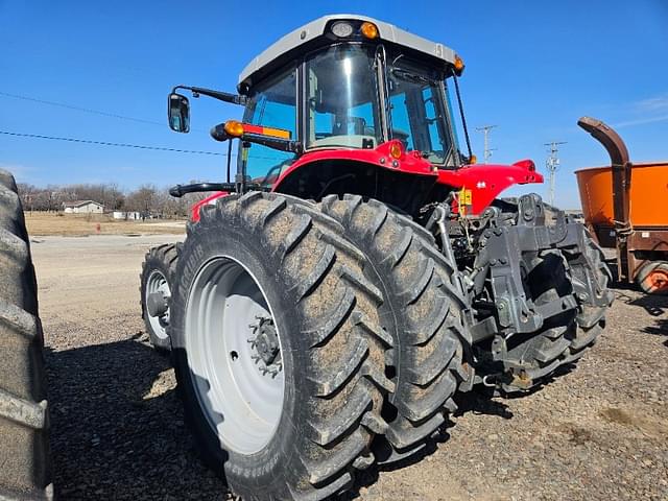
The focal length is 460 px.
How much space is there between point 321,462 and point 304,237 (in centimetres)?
98

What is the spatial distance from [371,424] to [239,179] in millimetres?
2960

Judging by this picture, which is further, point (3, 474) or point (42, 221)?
point (42, 221)

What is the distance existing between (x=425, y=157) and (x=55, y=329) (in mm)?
5121

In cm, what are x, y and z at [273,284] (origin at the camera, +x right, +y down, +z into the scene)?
(-28, 16, 215)

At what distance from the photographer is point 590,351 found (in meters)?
4.78

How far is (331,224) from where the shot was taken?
2.22m

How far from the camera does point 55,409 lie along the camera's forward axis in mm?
3404

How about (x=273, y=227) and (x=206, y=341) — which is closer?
(x=273, y=227)

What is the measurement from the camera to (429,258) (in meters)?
2.27

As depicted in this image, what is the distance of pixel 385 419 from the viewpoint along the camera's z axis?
2.37 metres

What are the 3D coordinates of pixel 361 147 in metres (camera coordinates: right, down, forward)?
(0.19, -0.70, 3.14)

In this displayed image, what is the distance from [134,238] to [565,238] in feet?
93.5

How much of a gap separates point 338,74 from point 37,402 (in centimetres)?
268

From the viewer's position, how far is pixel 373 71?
3.17m

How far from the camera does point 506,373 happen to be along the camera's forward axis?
277 cm

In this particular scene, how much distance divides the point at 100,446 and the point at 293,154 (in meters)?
2.37

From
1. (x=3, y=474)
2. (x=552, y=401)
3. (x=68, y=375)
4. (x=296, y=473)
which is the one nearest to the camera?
(x=3, y=474)

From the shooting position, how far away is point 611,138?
6770 millimetres

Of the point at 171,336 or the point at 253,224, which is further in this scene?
the point at 171,336

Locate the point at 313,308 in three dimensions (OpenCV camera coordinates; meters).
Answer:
(-0.09, 0.25, 2.00)

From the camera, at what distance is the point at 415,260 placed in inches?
87.6

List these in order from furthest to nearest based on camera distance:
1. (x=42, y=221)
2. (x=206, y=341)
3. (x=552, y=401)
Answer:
(x=42, y=221)
(x=552, y=401)
(x=206, y=341)
